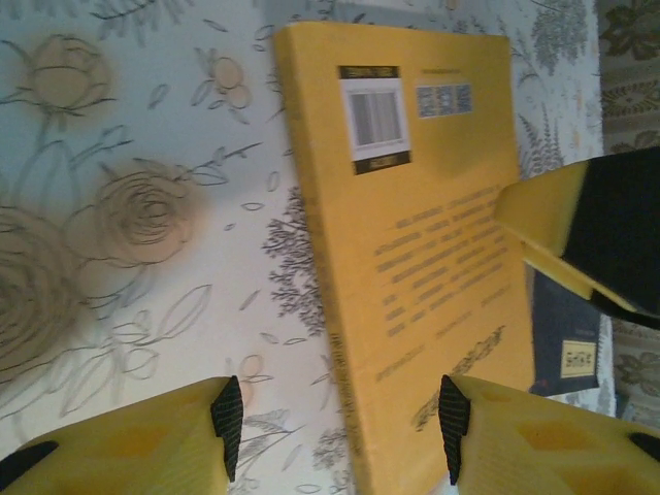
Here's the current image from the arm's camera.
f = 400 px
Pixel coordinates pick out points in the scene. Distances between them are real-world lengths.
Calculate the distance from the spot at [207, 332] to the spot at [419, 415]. 0.109 m
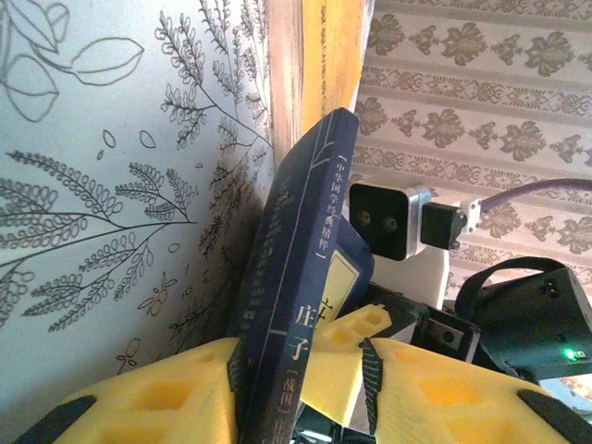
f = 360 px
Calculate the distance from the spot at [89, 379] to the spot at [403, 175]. 0.648 m
